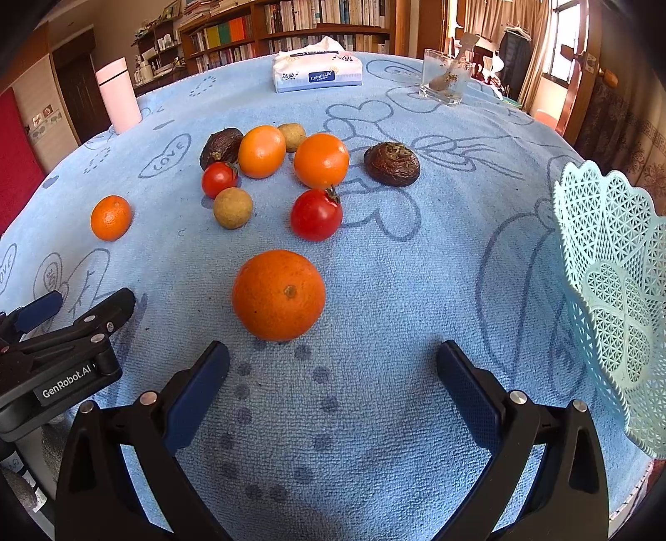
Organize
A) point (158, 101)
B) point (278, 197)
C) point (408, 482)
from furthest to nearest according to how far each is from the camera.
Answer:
point (158, 101) > point (278, 197) > point (408, 482)

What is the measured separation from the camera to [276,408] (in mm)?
92

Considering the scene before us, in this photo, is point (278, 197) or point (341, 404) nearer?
point (341, 404)

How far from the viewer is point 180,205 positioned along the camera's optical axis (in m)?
0.169

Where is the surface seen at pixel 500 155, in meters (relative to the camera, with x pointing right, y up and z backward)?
(0.172, 0.118, -0.196)

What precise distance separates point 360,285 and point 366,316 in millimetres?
17

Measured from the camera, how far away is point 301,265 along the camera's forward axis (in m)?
0.100

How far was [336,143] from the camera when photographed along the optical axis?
152 mm

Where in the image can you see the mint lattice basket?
[616, 291]

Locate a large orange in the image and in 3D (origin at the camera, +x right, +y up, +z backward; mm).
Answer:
(278, 294), at (-19, -8, -93)

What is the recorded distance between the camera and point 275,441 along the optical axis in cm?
8.3

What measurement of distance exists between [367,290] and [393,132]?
16.8cm

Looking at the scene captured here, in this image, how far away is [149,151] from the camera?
0.752ft

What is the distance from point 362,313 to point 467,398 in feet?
0.200

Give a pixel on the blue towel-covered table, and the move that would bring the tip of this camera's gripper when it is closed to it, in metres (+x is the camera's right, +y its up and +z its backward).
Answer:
(375, 416), offset (0.017, -0.021, 0.040)

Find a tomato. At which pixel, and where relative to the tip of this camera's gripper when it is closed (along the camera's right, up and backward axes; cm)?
(316, 214), offset (-0.8, 6.6, 0.1)

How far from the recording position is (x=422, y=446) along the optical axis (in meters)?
0.079

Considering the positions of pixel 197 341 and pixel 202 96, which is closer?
pixel 197 341

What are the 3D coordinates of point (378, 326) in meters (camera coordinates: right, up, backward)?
(0.022, -0.024, -0.113)

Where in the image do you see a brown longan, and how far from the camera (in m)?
(232, 207), 0.138 m

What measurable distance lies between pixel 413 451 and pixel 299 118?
28.2cm

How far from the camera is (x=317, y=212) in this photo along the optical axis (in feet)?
0.420
